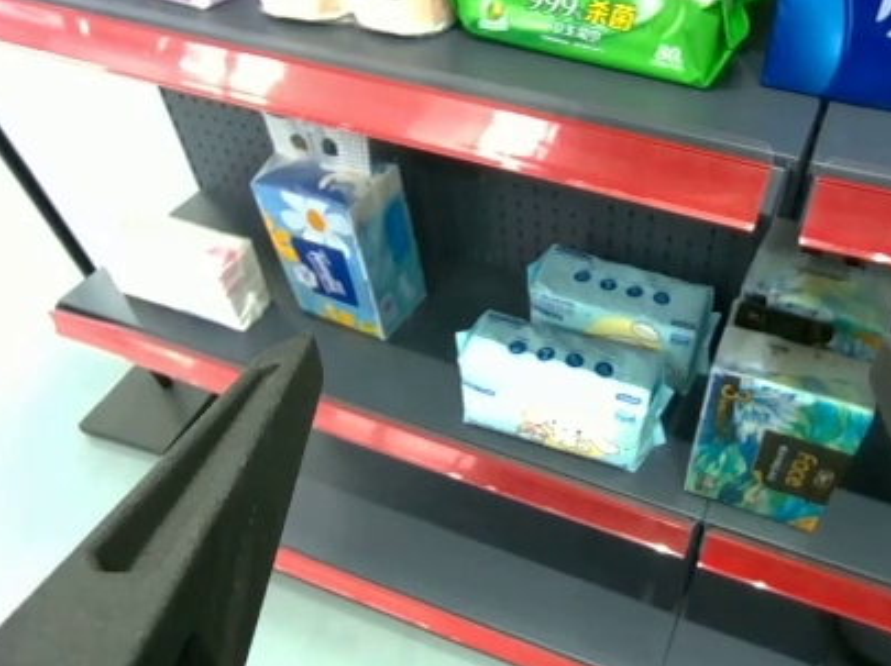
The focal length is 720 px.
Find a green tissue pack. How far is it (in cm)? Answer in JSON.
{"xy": [592, 14], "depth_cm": 45.8}
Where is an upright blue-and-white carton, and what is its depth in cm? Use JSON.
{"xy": [339, 249], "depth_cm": 76.5}
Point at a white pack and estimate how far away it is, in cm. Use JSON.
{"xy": [185, 271], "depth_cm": 82.6}
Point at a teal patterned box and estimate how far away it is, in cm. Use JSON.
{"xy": [790, 420], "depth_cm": 59.1}
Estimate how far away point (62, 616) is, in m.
0.073
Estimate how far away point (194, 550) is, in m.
0.081
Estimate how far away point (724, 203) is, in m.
0.422
